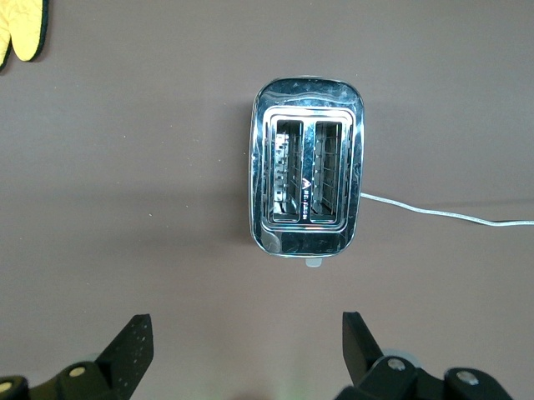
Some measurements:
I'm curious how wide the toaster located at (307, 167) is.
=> 6.1 inches
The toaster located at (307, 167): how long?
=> 9.7 inches
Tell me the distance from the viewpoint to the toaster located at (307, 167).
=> 17.4 inches
